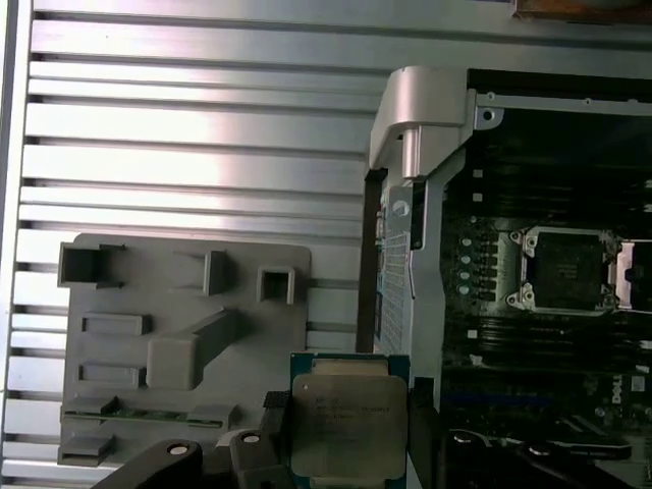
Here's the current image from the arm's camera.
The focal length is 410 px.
Operator: Which object has the greater depth, the grey tray @ (122, 366) or the chip @ (342, 423)?
Robot: grey tray
Operator: What's the z-distance of the spot at (232, 17) from the camera? Measure in inches. Just the number.
Robot: 15.0
Operator: What depth would a depth sensor at the camera report for the spot at (145, 100)? Measure in inches. Just the number.
Robot: 15.0
Operator: distance from camera to the spot at (243, 301)? Measure in inches. Just the number.
Robot: 14.5
Operator: What distance separates the spot at (589, 336) from the camera? Measure in inches. Just the number.
Robot: 13.7
Operator: Please tell me the depth of the spot at (617, 425) as seen from the camera. Measure in inches. Just the number.
Robot: 13.8
